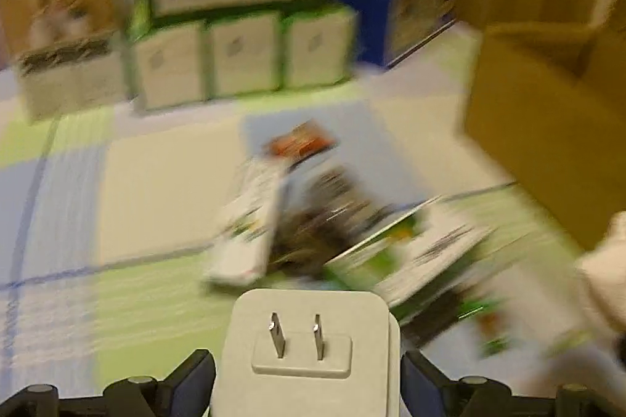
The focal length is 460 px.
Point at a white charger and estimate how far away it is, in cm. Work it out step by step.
Location: (305, 380)
Edge pixels: (216, 378), (399, 385)
Size in the image = sqrt((399 - 216)^2 + (385 - 378)^2) = 183 px
Physical size ≈ 5.4 cm
Distance = focal length * physical size / size in the image = 460 * 5.4 / 183 = 13.6 cm
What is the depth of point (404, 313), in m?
0.296
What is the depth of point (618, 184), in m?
0.302
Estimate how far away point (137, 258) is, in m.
0.340
